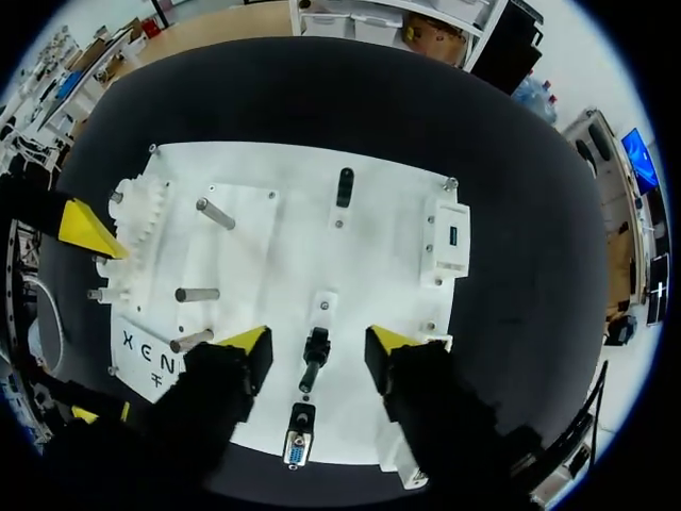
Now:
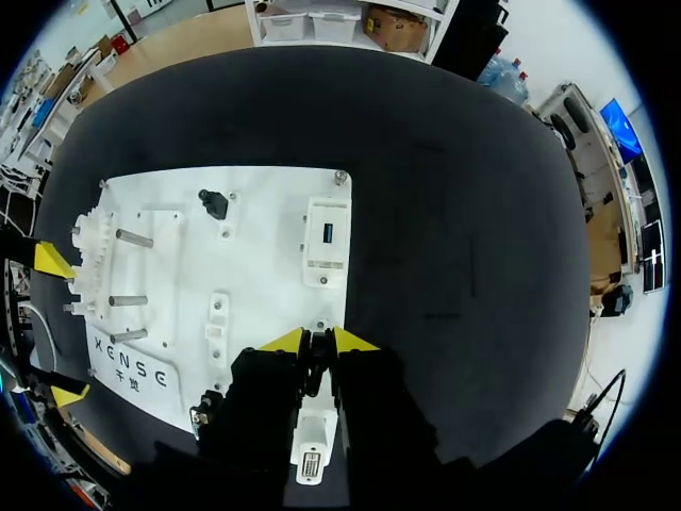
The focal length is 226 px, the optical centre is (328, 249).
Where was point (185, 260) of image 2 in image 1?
[281, 249]
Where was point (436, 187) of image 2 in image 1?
[513, 205]
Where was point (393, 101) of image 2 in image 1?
[475, 118]
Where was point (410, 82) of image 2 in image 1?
[484, 102]
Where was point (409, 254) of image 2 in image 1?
[495, 262]
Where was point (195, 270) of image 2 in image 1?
[294, 262]
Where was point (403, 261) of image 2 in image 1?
[492, 267]
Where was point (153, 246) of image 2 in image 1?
[235, 228]
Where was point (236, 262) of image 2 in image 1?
[350, 256]
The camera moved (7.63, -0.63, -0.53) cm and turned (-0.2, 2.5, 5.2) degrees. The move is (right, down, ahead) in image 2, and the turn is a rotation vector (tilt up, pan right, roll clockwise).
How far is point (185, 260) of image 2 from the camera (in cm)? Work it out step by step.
Match in image 1: (281, 249)
Lens distortion: too large to triangulate
Estimated depth: about 15.6 cm
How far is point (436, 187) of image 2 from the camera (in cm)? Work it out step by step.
Match in image 1: (513, 205)
Lens distortion: too large to triangulate
Estimated depth: about 17.9 cm
